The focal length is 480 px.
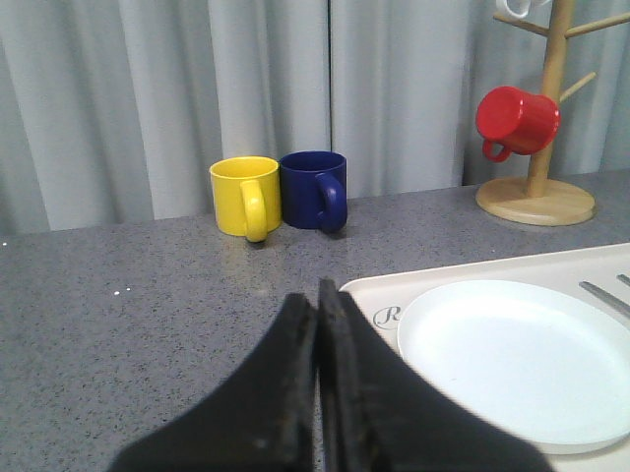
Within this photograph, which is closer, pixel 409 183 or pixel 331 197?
pixel 331 197

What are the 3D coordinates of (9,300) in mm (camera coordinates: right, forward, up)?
(-320, 508, -90)

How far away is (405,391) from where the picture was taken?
7.3 centimetres

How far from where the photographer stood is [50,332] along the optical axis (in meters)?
0.454

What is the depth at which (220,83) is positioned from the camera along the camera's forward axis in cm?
62.9

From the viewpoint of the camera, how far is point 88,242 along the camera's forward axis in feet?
2.048

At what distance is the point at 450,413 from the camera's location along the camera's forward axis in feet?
0.220

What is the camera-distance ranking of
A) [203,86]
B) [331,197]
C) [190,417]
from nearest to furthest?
[190,417]
[331,197]
[203,86]

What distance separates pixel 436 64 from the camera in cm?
65.6

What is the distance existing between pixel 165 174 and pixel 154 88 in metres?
0.114

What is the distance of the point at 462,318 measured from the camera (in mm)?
443

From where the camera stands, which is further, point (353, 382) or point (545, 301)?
point (545, 301)

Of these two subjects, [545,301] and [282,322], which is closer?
[282,322]

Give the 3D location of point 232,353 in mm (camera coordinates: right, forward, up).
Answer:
(-71, 415, -120)

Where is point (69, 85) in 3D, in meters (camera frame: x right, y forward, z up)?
(-0.308, 0.608, 0.161)

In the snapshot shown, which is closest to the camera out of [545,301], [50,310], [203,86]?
[545,301]

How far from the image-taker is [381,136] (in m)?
0.694

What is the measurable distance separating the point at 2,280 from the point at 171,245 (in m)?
0.185

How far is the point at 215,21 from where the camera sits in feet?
1.954

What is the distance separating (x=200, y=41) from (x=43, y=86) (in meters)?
0.197

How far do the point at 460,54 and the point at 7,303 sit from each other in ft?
2.016

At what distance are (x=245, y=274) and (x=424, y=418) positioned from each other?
47.7 cm

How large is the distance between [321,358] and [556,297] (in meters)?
0.387
